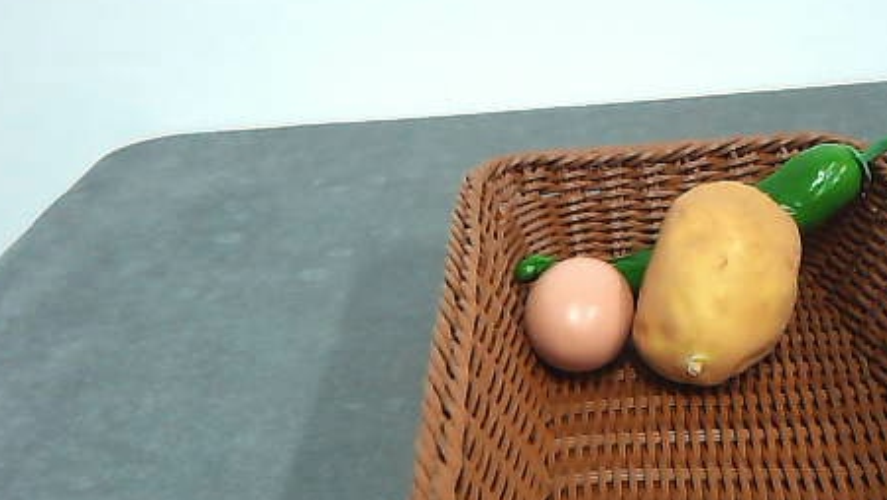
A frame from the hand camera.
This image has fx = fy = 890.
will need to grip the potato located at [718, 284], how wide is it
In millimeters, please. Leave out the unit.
53
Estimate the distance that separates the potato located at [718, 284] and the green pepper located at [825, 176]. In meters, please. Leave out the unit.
0.113
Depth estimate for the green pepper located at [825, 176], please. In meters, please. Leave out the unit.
0.387
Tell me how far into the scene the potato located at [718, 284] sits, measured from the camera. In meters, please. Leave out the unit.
0.311
